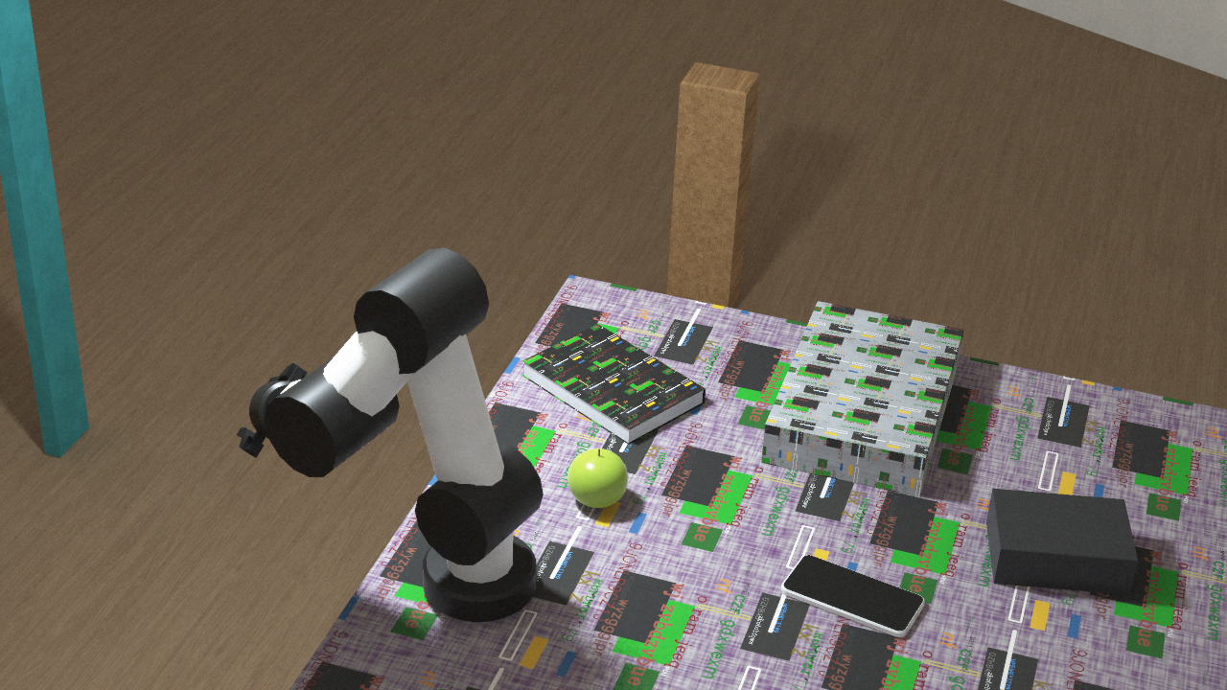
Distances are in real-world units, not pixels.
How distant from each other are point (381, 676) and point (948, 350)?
83.8 cm

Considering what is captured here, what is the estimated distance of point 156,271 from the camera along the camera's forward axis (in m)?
3.713

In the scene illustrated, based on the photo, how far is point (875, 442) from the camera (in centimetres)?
214.9

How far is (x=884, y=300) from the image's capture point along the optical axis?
146.80 inches

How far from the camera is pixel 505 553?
1.950 meters

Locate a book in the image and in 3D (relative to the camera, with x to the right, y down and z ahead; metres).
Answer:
(613, 383), at (0.001, 0.047, 2.286)

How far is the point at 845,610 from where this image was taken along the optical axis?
1980 millimetres

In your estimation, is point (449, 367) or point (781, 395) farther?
point (781, 395)

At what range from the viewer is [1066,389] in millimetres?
2353

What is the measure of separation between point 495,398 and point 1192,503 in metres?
0.825

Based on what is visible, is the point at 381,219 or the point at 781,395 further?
the point at 381,219

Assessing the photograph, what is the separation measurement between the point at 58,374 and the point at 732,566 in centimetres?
152.8

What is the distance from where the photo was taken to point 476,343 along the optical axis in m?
3.545

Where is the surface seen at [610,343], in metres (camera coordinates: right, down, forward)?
(-0.004, -0.002, 2.359)

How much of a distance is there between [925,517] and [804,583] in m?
0.197

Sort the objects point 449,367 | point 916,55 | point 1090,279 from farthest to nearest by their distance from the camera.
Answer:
point 916,55 → point 1090,279 → point 449,367

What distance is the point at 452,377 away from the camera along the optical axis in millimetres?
1850

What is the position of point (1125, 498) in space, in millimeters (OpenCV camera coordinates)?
(589, 177, 2172)

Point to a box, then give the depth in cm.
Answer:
(1060, 541), 202.5 cm
